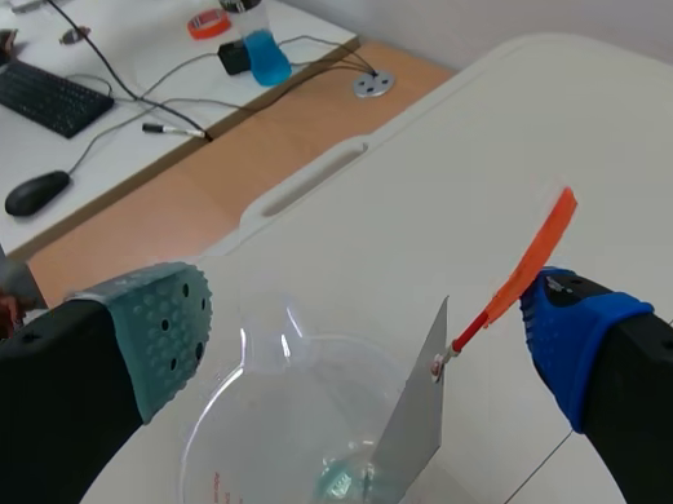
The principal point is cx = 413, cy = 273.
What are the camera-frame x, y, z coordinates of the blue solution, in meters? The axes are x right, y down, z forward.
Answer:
(-0.251, -0.369, 0.879)
